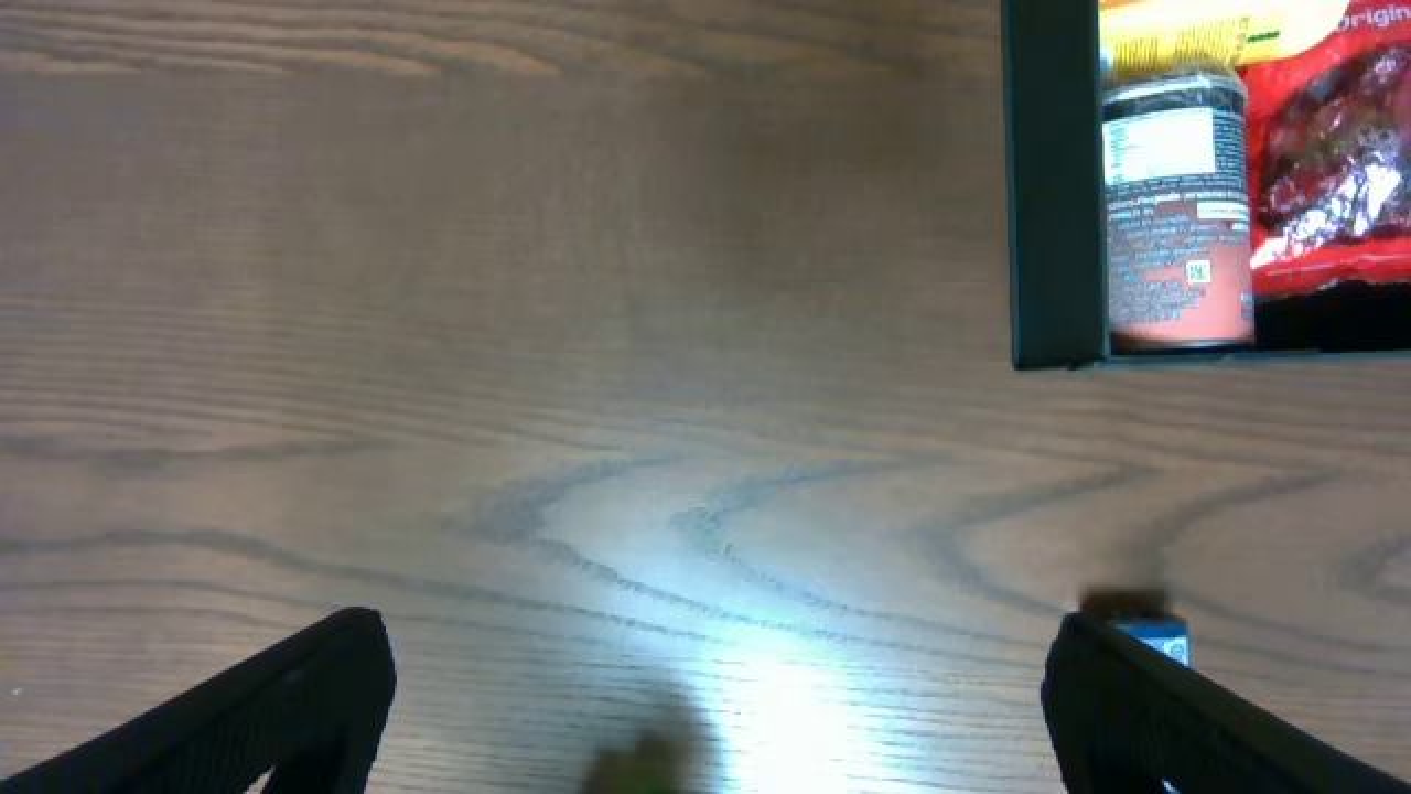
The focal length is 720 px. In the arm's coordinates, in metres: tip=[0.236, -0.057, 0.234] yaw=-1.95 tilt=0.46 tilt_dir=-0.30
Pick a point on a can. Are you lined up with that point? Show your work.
Can: pixel (1173, 113)
Going straight down, the gripper lands at: (725, 470)
Gap right in the image ≈ 0.167 m
Gap up in the image ≈ 0.143 m
Image right, in the arm's axes = (cos(yaw), sin(yaw)) = (cos(-1.95), sin(-1.95)) = (-0.370, -0.929)
Image up, in the arm's axes = (-sin(yaw), cos(yaw)) = (0.929, -0.370)
Move = gap right × image right + gap up × image up = 0.167 × (-0.370, -0.929) + 0.143 × (0.929, -0.370) = (0.071, -0.208) m
Goal = tip + move = (0.236, -0.057) + (0.071, -0.208) = (0.307, -0.265) m
Length of the move = √(0.071² + (-0.208)²) = 0.220 m
Lined up (within 0.02 m)? 0.220 ≥ 0.02, so no
